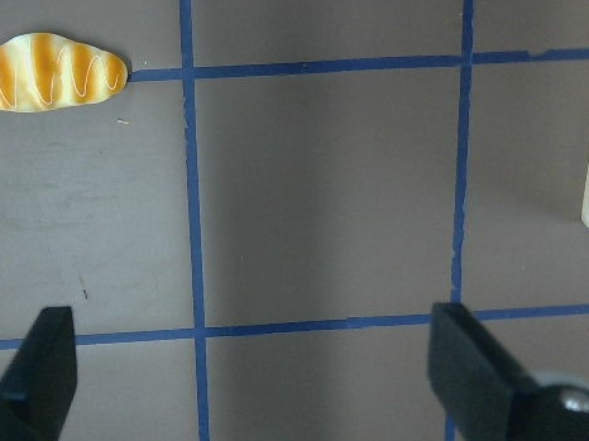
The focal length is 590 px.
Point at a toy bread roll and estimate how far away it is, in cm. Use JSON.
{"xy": [42, 71], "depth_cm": 46.2}
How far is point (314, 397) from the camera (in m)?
0.564
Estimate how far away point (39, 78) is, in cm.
46.3
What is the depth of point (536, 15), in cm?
49.9
